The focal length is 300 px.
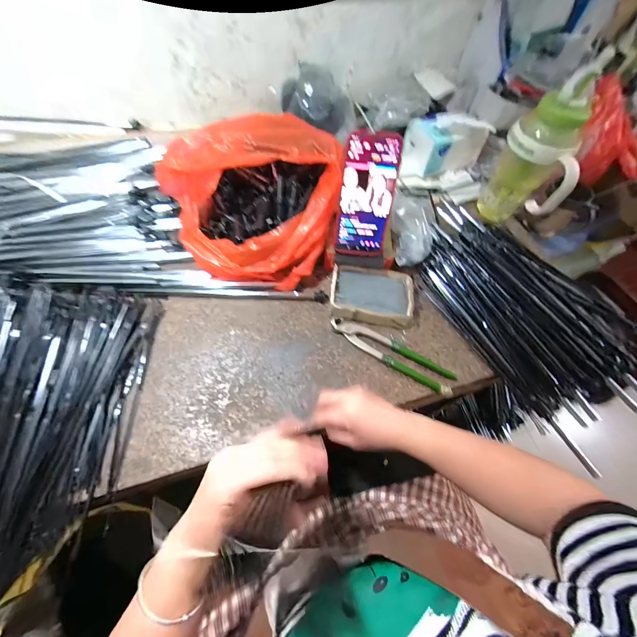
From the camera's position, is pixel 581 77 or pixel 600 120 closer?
pixel 581 77

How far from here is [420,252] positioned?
51.1 centimetres

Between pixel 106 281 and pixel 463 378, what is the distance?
571mm

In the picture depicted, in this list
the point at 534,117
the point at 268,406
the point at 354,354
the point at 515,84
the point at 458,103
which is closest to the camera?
the point at 268,406

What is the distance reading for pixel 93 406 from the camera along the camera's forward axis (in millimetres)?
375

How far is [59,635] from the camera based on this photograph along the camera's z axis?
1.421 ft

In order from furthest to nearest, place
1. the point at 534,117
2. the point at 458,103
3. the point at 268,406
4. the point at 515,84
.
the point at 458,103
the point at 515,84
the point at 534,117
the point at 268,406

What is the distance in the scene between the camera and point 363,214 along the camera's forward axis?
0.445m

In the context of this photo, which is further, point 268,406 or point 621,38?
point 621,38

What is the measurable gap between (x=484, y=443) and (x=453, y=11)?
0.791 m

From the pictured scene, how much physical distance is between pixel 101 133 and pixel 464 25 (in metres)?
0.779

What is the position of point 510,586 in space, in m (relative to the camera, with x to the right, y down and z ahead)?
(0.137, 0.191, 0.211)

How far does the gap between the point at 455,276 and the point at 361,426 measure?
0.316 metres

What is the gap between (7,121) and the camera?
1.807 feet

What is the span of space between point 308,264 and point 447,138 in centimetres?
39.4

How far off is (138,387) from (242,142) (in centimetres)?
39.7

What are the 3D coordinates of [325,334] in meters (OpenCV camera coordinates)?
(0.011, 0.026, 0.468)

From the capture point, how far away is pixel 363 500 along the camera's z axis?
0.466m

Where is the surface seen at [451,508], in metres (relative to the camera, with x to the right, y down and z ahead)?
(0.206, 0.295, 0.458)

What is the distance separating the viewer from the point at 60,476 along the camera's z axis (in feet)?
1.125

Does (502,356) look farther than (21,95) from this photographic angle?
No

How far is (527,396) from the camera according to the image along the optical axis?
42.9cm

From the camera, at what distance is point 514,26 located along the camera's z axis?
0.627m
